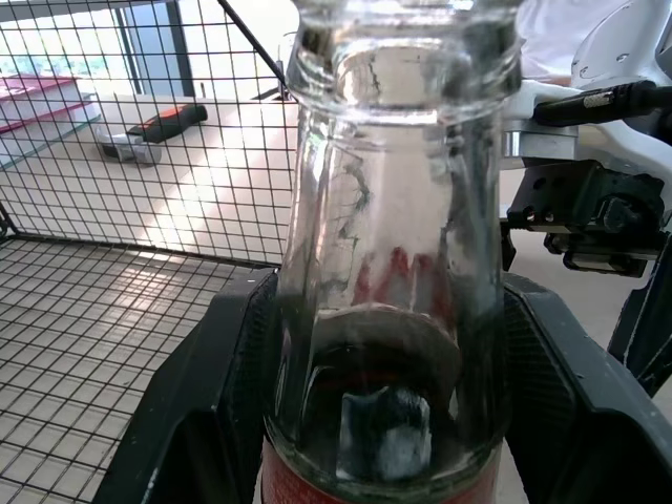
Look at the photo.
Q1. Let me know the depth of the spot at pixel 213,210.
[1] 188.3 cm
[2] 39.1 cm
[3] 85.8 cm
A1. [2]

Q2. Ranking the spot at pixel 3,403 and the spot at pixel 294,67 by distance from the camera, which comes out farther?
[1] the spot at pixel 3,403
[2] the spot at pixel 294,67
A2. [1]

Q3. If you measured straight from the spot at pixel 213,210 to the spot at pixel 3,403 with a ruler, what would you get?
[1] 45.8 cm
[2] 21.9 cm
[3] 10.4 cm
[4] 5.0 cm
A3. [2]

Q4. In this picture, how far from the camera is the spot at pixel 291,64?
[1] 4.2 cm
[2] 7.0 cm
[3] 2.5 cm
[4] 1.5 cm
A4. [2]

Q5. What distance separates the spot at pixel 264,401 from the camera?
[1] 7.1 cm
[2] 11.6 cm
A5. [1]

Q6. How far away from the viewer does the spot at pixel 159,133 sit?
[1] 95.6 cm
[2] 53.3 cm
A6. [2]

Q7. Can you measure the spot at pixel 84,271 to the spot at pixel 264,401?
[1] 30.7 cm
[2] 8.6 cm
[3] 16.3 cm
A7. [1]

